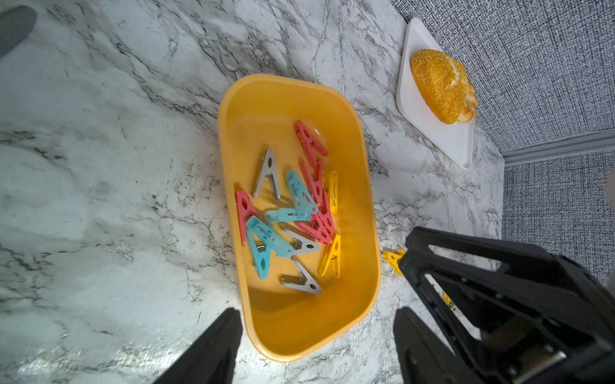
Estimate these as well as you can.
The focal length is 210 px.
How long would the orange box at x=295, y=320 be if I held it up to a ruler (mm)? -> 241
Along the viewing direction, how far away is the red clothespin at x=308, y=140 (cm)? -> 27
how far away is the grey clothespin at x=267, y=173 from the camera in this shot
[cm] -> 24
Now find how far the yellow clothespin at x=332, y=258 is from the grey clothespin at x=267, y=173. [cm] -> 14
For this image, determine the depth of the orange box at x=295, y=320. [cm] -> 24
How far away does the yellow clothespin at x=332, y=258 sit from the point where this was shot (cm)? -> 29
